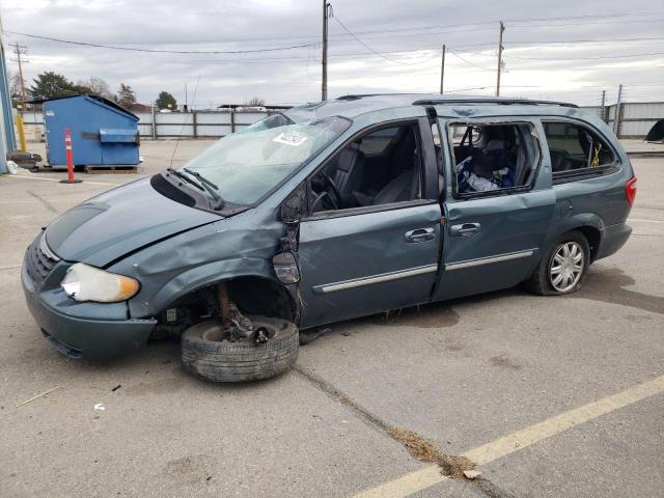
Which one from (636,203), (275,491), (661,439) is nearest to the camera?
(275,491)

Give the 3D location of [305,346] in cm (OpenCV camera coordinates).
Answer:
(-19, 68, 402)

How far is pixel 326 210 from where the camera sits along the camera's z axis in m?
4.17

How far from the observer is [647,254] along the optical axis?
6.81 meters

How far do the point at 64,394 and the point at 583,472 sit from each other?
2.77m

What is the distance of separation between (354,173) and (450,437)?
2.52 metres

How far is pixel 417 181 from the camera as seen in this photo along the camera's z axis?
13.9ft

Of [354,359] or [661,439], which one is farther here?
[354,359]

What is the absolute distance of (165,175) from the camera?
15.0 ft

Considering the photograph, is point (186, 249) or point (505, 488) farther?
point (186, 249)

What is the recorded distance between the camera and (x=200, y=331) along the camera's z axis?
3.58 m

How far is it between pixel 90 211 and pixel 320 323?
177cm

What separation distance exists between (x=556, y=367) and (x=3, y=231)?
716 centimetres

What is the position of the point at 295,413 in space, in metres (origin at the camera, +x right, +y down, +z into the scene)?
(-0.20, 0.90, 3.13)

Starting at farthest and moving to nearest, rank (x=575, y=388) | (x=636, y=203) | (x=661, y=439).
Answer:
1. (x=636, y=203)
2. (x=575, y=388)
3. (x=661, y=439)

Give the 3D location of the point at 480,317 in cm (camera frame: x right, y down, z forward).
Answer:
(121, 56, 466)

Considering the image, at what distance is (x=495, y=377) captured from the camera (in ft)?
11.8

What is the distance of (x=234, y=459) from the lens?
271 centimetres

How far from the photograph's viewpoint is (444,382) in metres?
3.53

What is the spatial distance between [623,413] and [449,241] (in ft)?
5.25

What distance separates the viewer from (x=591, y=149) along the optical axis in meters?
5.18

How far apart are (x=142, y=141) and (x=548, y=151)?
3571 cm
